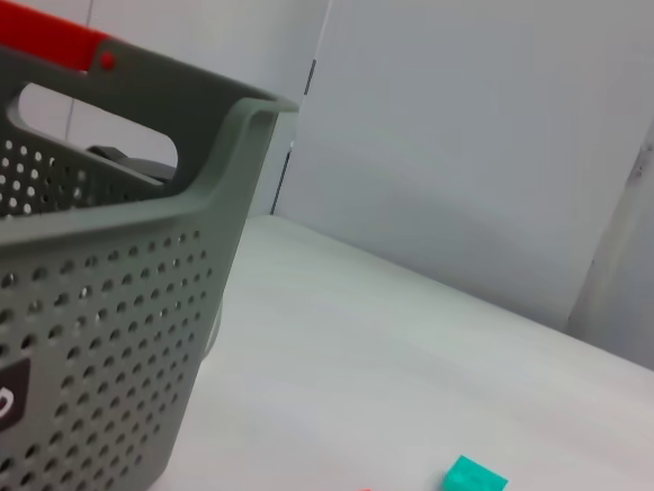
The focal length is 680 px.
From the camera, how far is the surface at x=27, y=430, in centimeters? 20.4 centimeters
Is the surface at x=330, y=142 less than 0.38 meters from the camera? no
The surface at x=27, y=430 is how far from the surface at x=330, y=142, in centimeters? 69.4 centimeters
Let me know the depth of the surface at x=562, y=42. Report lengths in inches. 30.3 inches
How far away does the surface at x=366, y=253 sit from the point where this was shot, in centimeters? 85.9 centimeters
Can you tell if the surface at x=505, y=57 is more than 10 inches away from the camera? yes
